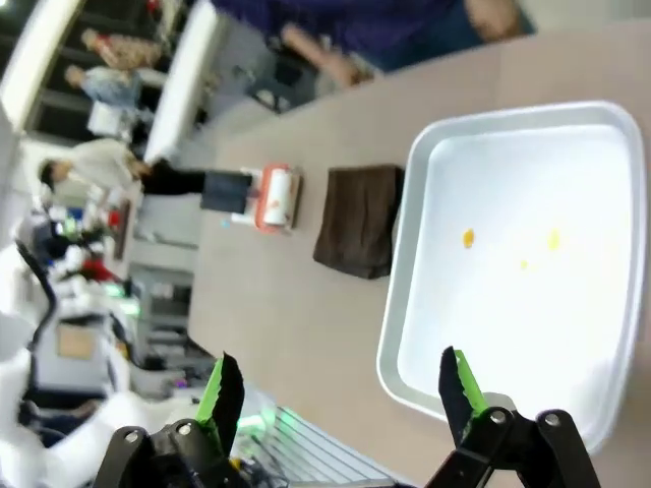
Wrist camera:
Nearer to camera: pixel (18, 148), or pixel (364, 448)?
Pixel (364, 448).

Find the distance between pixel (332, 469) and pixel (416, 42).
33.1 inches.

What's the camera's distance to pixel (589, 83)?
12.1 inches.

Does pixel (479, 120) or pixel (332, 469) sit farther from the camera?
Pixel (332, 469).

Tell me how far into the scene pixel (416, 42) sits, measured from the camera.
21.8 inches.

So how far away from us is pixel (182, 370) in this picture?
90.2 inches.

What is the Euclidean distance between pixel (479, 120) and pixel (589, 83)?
5.7 inches.

